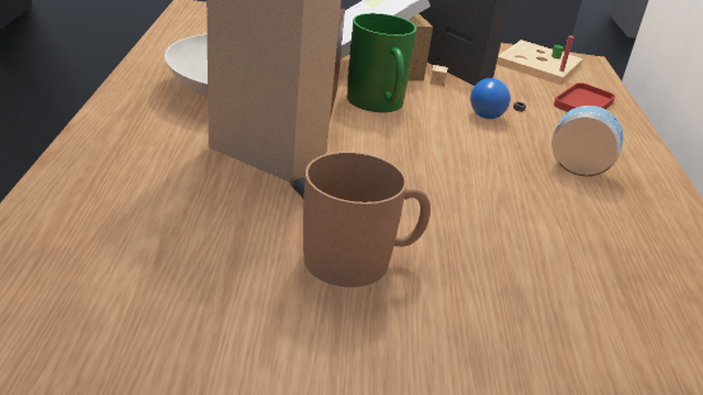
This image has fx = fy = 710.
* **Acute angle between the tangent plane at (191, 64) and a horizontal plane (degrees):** 40 degrees
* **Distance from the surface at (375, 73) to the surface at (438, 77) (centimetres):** 16.7 centimetres
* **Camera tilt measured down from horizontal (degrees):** 32 degrees
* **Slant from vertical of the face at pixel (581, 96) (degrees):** 89 degrees
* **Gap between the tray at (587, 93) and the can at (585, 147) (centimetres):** 16.0 centimetres
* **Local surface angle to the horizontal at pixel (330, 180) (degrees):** 89 degrees
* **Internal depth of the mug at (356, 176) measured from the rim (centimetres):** 8.7 centimetres
